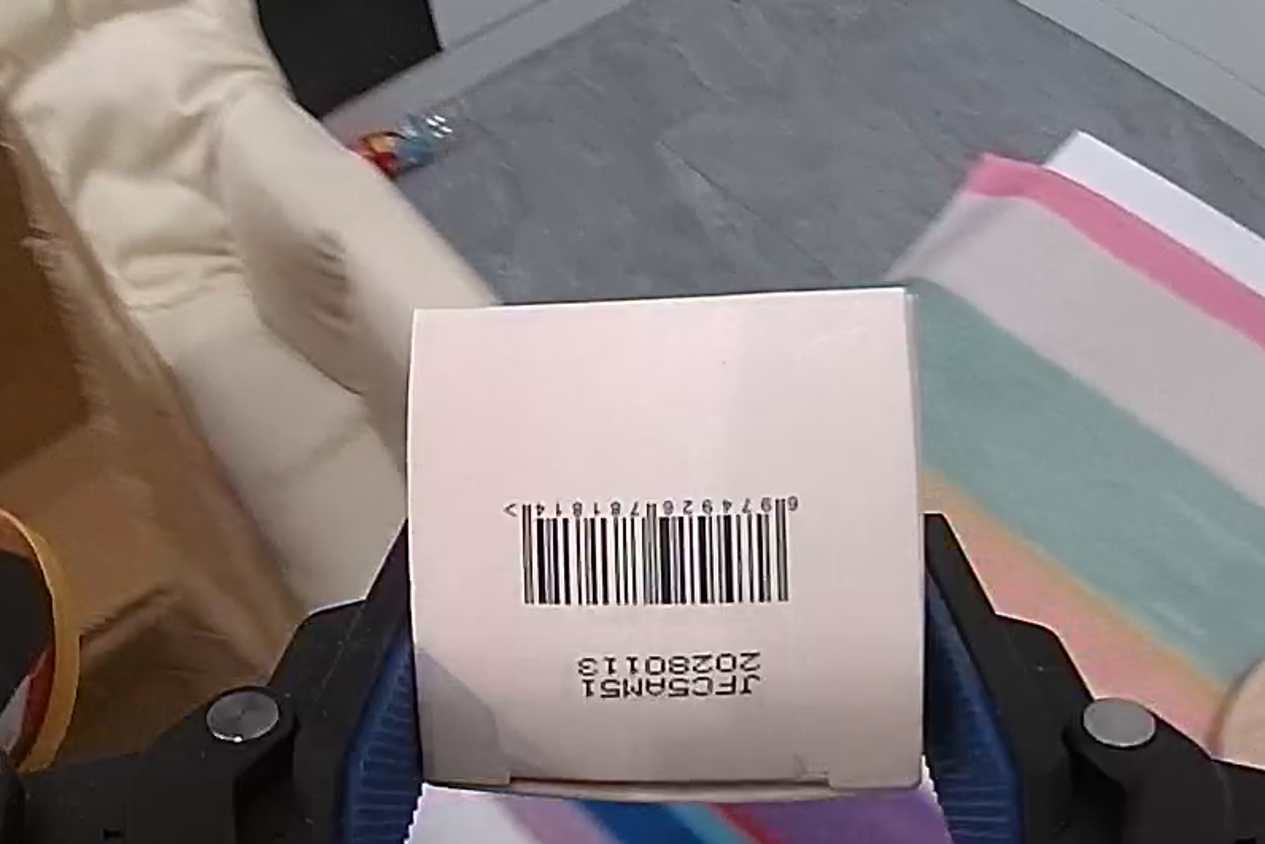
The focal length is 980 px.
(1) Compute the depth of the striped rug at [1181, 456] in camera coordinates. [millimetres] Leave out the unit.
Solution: 393
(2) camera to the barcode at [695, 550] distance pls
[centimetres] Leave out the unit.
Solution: 8.8
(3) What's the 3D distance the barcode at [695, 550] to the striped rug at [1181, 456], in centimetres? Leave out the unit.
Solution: 38.4
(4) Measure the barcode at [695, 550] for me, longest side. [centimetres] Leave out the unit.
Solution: 2.5
